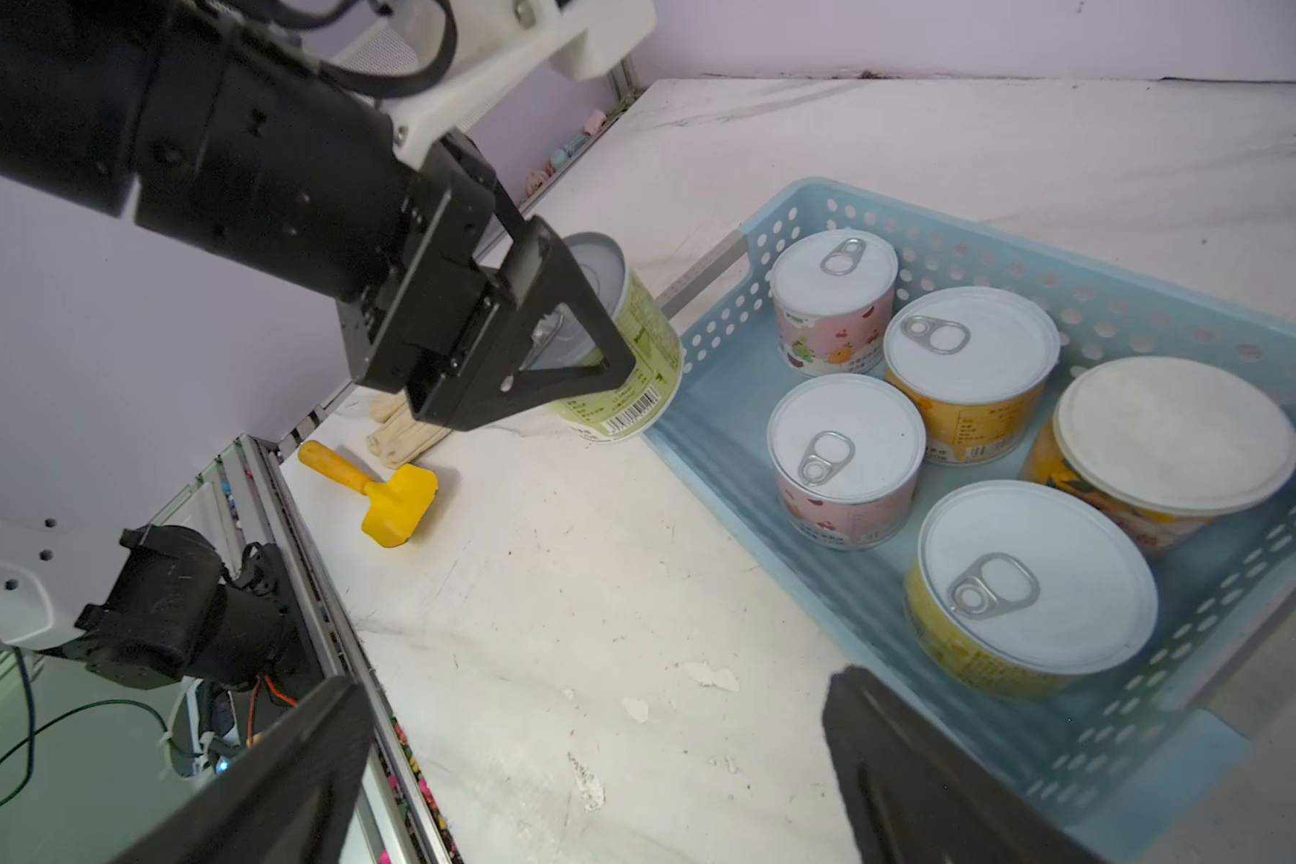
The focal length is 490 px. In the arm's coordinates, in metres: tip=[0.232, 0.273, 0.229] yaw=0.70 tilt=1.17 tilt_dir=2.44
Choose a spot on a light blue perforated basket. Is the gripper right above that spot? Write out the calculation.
Light blue perforated basket: pixel (1110, 753)
Where the gripper would land: (746, 786)
Error right in the picture ~ 0.134 m
Error up in the picture ~ 0.002 m
Picture right, in the arm's axes = (cos(yaw), sin(yaw)) = (cos(0.70), sin(0.70)) = (0.765, 0.644)
Picture up, in the arm's axes = (-sin(yaw), cos(yaw)) = (-0.644, 0.765)
Move = error right * picture right + error up * picture up = 0.134 * (0.765, 0.644) + 0.002 * (-0.644, 0.765) = (0.101, 0.088) m
New position = tip + move = (0.232, 0.273) + (0.101, 0.088) = (0.333, 0.361) m
Distance to move = sqrt(0.101**2 + 0.088**2) = 0.134 m
Lined up (within 0.02 m)? 0.134 >= 0.02, so no
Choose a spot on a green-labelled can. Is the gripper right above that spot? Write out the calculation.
Green-labelled can: pixel (612, 415)
Where the gripper would land: (746, 786)
Error right in the picture ~ -0.018 m
Error up in the picture ~ 0.123 m
Picture right, in the arm's axes = (cos(yaw), sin(yaw)) = (cos(0.70), sin(0.70)) = (0.765, 0.644)
Picture up, in the arm's axes = (-sin(yaw), cos(yaw)) = (-0.644, 0.765)
Move = error right * picture right + error up * picture up = -0.018 * (0.765, 0.644) + 0.123 * (-0.644, 0.765) = (-0.093, 0.083) m
New position = tip + move = (0.232, 0.273) + (-0.093, 0.083) = (0.139, 0.356) m
Distance to move = sqrt((-0.093)**2 + 0.083**2) = 0.125 m
Lined up (within 0.02 m)? 0.125 >= 0.02, so no
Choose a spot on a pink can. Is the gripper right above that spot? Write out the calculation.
Pink can: pixel (835, 273)
Where the gripper would land: (746, 786)
Error right in the picture ~ 0.113 m
Error up in the picture ~ 0.249 m
Picture right, in the arm's axes = (cos(yaw), sin(yaw)) = (cos(0.70), sin(0.70)) = (0.765, 0.644)
Picture up, in the arm's axes = (-sin(yaw), cos(yaw)) = (-0.644, 0.765)
Move = error right * picture right + error up * picture up = 0.113 * (0.765, 0.644) + 0.249 * (-0.644, 0.765) = (-0.074, 0.263) m
New position = tip + move = (0.232, 0.273) + (-0.074, 0.263) = (0.158, 0.536) m
Distance to move = sqrt((-0.074)**2 + 0.263**2) = 0.273 m
Lined up (within 0.02 m)? 0.273 >= 0.02, so no
